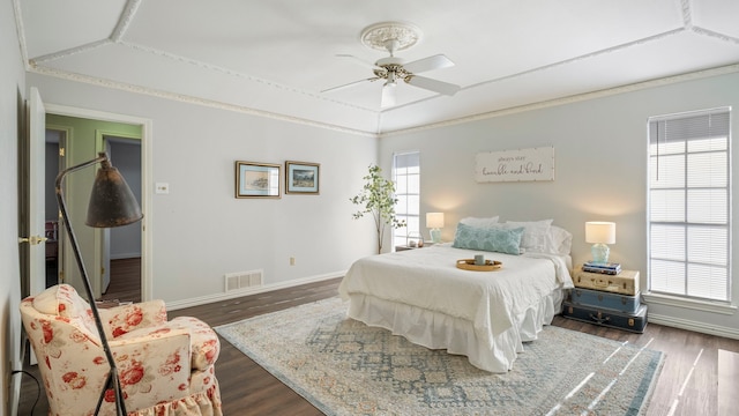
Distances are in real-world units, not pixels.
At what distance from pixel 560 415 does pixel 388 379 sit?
1.09 meters

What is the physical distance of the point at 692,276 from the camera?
358 cm

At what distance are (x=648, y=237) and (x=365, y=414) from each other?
3.48 meters

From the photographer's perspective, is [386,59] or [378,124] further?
[378,124]

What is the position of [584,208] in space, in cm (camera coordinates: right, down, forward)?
(249, 1, 416)

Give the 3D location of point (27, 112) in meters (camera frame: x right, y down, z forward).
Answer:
(-2.76, -0.77, 2.90)

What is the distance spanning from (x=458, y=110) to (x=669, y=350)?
11.5 ft

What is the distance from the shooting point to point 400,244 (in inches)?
251

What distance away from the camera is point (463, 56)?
3.41m

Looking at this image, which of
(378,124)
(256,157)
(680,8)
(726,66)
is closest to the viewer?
(680,8)

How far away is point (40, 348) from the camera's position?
164cm

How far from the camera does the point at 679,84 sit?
3.55 meters

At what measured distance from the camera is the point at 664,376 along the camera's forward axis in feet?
8.52

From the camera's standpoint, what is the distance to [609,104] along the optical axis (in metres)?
3.98

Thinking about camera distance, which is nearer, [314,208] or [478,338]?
[478,338]

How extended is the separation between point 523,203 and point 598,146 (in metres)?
1.06

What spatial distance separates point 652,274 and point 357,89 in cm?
390

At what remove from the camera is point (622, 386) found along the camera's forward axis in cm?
245

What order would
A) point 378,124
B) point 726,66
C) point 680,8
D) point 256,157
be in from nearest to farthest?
point 680,8 < point 726,66 < point 256,157 < point 378,124

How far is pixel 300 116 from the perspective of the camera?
17.1 ft

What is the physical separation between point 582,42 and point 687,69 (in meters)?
1.26

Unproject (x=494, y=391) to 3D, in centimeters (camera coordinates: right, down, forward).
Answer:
(84, 122, 240)

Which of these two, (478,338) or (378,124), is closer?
(478,338)
